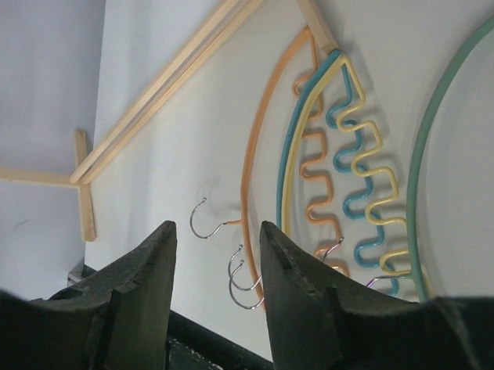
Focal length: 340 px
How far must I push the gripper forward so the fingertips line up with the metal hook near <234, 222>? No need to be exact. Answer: 154 mm
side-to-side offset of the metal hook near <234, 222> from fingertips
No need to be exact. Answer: Right 18 mm
